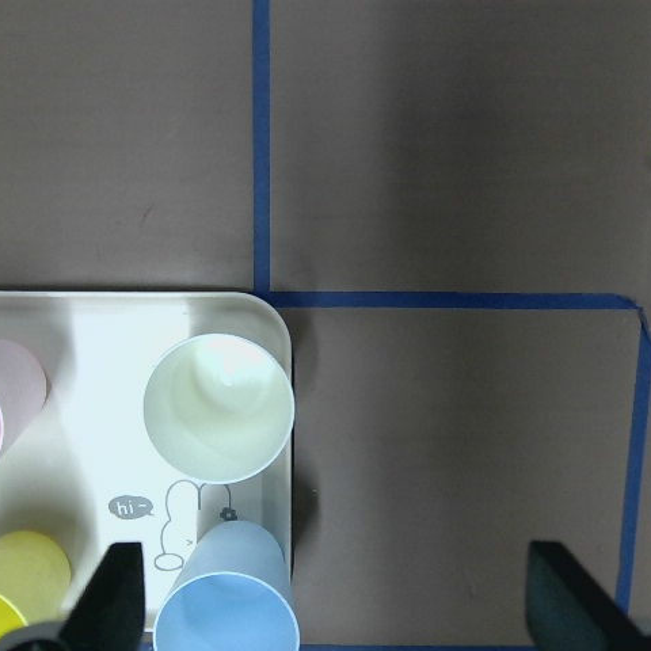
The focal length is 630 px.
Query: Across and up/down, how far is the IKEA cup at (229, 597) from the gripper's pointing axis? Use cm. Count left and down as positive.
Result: 5.5, 14.5
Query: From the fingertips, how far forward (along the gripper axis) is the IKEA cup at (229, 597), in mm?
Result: 232
